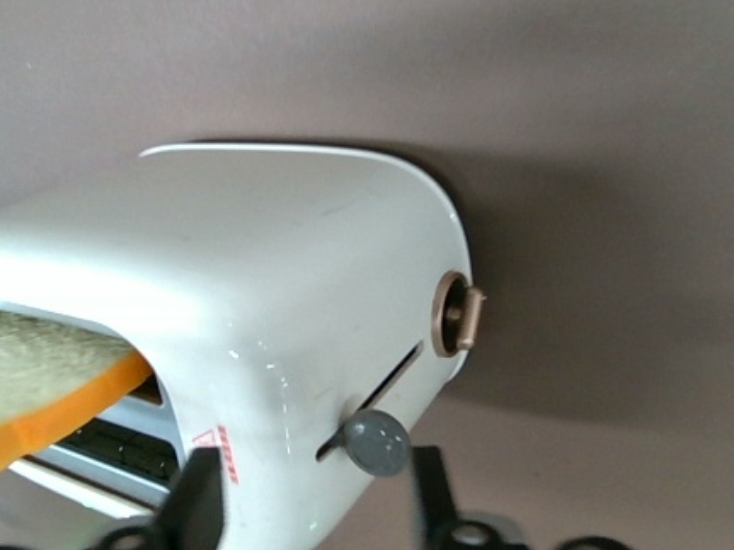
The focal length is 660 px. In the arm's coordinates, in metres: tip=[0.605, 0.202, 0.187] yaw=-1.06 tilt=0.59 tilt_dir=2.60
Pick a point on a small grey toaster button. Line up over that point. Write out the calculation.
Small grey toaster button: pixel (377, 441)
Where the gripper would land: (547, 208)
Gap right in the picture ≈ -0.012 m
Gap up in the picture ≈ -0.037 m
Picture right, in the arm's axes = (cos(yaw), sin(yaw)) = (cos(-1.06), sin(-1.06)) = (0.489, -0.872)
Picture up, in the arm's axes = (-sin(yaw), cos(yaw)) = (0.872, 0.489)
Move = gap right * picture right + gap up * picture up = -0.012 * (0.489, -0.872) + (-0.037) * (0.872, 0.489) = (-0.038, -0.008) m
Goal = tip + move = (0.605, 0.202) + (-0.038, -0.008) = (0.567, 0.194) m
Length of the move = sqrt((-0.038)^2 + (-0.008)^2) = 0.039 m
Lined up already (within 0.02 m)? 0.039 >= 0.02, so no
